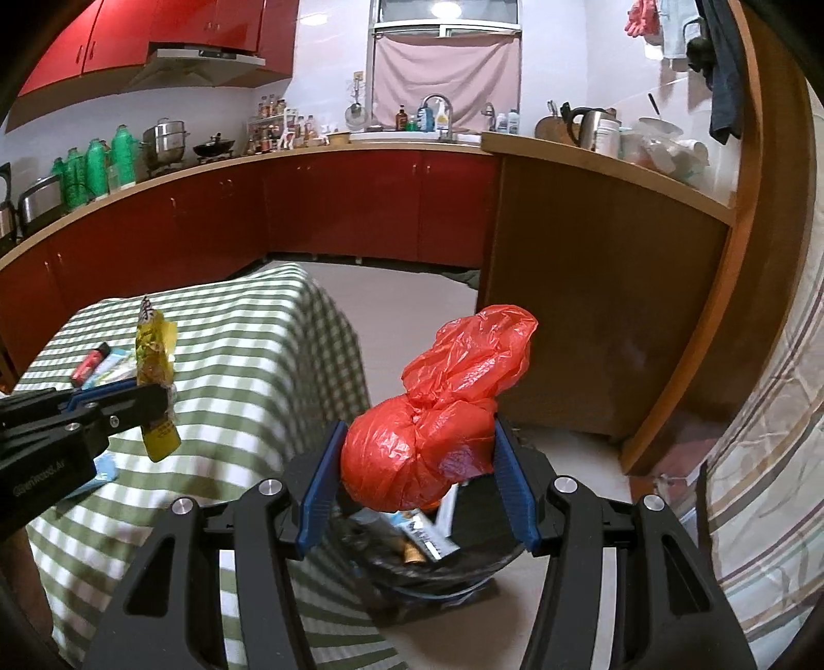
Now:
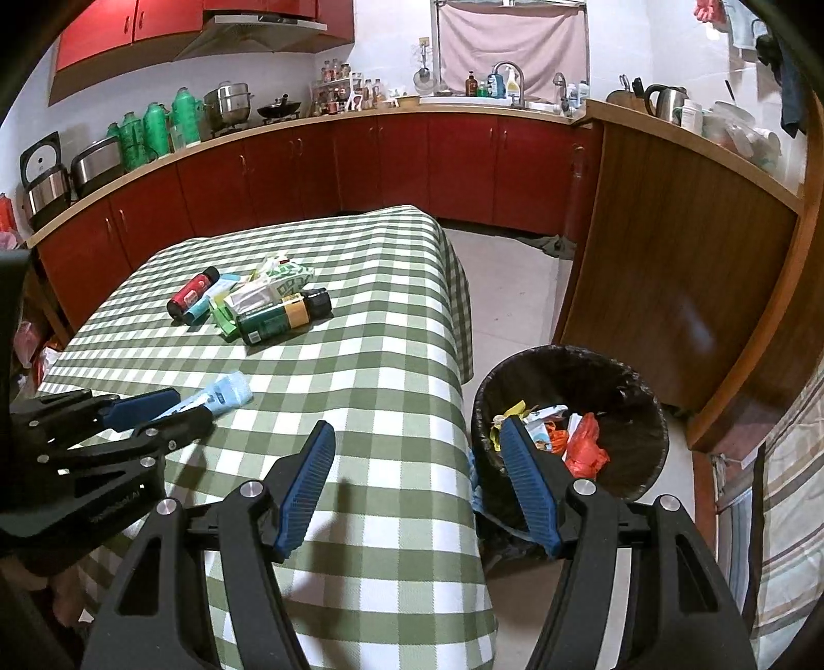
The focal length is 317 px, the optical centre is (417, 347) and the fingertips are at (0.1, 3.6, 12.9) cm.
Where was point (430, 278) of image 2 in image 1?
[267, 356]
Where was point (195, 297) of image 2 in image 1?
[89, 373]
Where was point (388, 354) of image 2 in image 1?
[202, 442]
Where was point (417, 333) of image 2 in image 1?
[233, 420]
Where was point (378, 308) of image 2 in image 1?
[208, 395]
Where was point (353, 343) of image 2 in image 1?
[182, 430]
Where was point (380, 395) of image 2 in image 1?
[193, 481]
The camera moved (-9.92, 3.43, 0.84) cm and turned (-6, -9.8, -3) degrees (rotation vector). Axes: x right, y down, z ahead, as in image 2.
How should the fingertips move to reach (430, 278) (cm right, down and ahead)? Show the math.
Same point in image 1: (267, 356)
Lens distortion: too large to triangulate
Depth by eye ≈ 27.5 cm
Right of the camera = (x - centre x) · depth / focal length = (430 - 417) · 27.5 / 317 = 1.1 cm
Down from the camera = (y - centre y) · depth / focal length = (278 - 347) · 27.5 / 317 = -6.0 cm
From the fingertips = (right, down, depth) - fingertips = (1.1, -6.0, 27.5) - (0.1, 3.6, 12.9) = (1.0, -9.6, 14.6) cm
If I closed now, would that point be between the fingertips? no
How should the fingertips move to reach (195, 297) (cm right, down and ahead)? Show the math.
Same point in image 1: (89, 373)
Lens distortion: too large to triangulate
Depth by eye ≈ 24.5 cm
Right of the camera ≈ -21.2 cm
Down from the camera ≈ -4.7 cm
From the fingertips = (right, down, depth) - fingertips = (-21.2, -4.7, 24.5) - (0.1, 3.6, 12.9) = (-21.3, -8.3, 11.6) cm
If I closed now, would that point be between the fingertips? no
